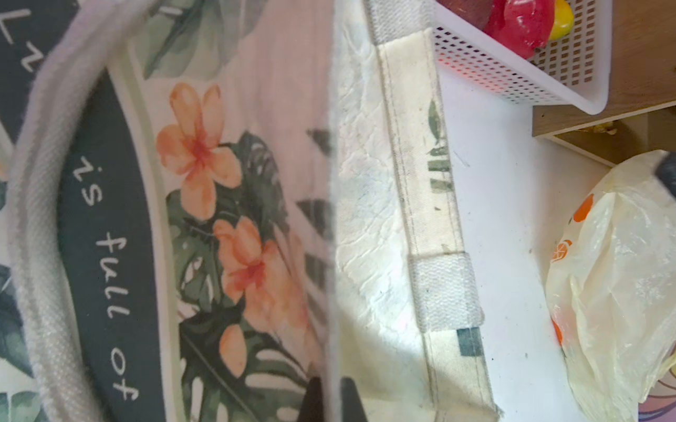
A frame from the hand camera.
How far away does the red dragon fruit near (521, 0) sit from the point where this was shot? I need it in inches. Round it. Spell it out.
fifteen inches
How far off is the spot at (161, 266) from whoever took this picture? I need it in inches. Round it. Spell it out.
five inches
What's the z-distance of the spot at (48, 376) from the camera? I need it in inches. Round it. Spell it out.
five inches
